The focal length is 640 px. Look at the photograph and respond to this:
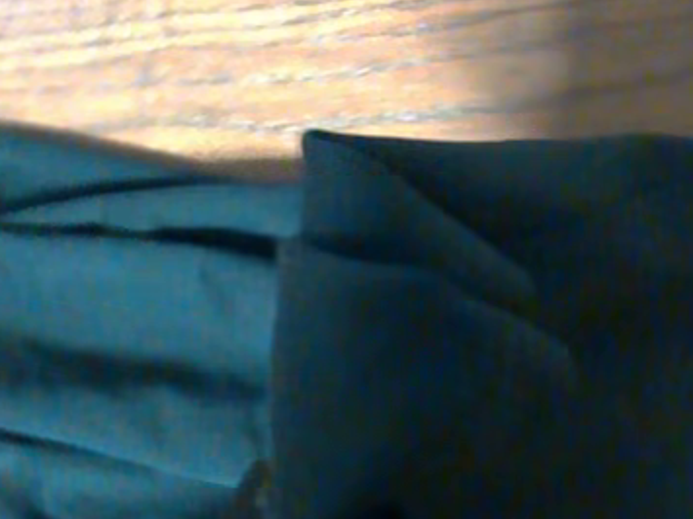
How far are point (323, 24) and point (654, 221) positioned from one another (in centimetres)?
11.9

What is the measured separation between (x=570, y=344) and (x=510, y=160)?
0.185 ft

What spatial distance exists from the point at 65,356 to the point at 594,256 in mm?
186

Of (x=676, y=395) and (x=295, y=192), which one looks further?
(x=295, y=192)

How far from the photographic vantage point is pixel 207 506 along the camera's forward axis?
0.717ft

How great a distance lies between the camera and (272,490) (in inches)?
3.18

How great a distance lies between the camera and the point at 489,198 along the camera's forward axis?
19.1cm

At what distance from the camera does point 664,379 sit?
182mm

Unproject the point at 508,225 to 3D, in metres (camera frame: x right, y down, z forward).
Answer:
(0.048, -0.010, 0.190)

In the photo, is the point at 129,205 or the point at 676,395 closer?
the point at 676,395

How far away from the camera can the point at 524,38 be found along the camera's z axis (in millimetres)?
195

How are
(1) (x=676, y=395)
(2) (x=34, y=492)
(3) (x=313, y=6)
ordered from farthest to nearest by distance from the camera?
(2) (x=34, y=492), (3) (x=313, y=6), (1) (x=676, y=395)

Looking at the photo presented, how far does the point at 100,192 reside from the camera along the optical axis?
232 millimetres

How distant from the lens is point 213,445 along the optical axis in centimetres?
21.0

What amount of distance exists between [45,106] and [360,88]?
0.407 feet

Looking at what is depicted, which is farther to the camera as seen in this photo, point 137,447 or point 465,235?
point 137,447

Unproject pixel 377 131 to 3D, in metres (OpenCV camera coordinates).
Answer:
(0.010, -0.041, 0.207)

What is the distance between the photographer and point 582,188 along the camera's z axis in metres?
0.187

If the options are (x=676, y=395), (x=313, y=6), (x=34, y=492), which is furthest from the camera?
(x=34, y=492)

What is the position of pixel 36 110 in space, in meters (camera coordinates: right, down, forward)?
(-0.121, -0.058, 0.240)

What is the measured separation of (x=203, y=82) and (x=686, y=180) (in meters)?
0.156

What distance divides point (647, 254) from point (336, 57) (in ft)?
0.370

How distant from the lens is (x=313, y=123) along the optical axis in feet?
0.700
